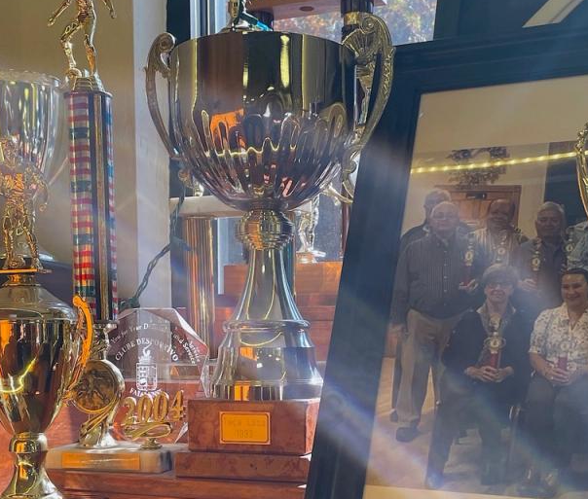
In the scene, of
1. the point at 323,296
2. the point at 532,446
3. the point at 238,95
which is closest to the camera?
the point at 532,446

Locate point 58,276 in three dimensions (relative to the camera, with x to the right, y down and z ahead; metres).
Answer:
(-0.43, 0.05, 1.66)

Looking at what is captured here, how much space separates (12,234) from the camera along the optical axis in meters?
0.95

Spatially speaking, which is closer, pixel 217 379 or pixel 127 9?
pixel 217 379

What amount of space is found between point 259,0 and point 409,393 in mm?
964

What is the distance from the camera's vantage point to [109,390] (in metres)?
1.00

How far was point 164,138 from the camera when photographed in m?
0.98

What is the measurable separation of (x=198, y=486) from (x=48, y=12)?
5.00ft

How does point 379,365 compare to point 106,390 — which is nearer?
point 379,365

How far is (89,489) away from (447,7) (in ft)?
2.18

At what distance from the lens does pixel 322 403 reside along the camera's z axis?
0.82 metres

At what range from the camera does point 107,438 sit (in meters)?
1.03

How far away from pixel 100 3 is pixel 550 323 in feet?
4.99

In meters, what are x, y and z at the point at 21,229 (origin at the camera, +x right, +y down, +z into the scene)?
(-0.29, -0.02, 0.96)

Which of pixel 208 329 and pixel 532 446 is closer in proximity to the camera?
pixel 532 446

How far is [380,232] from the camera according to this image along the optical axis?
33.9 inches

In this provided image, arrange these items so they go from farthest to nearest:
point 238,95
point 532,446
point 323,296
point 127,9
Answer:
point 127,9, point 323,296, point 238,95, point 532,446

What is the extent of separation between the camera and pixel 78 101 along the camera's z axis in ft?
3.43

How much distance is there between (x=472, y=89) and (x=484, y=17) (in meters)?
0.21

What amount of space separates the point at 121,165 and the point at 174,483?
1143 mm

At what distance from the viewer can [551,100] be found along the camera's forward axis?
2.66ft

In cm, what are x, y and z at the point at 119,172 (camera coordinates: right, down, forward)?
(-38, -17, 195)

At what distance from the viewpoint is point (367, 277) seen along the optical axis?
0.85 metres
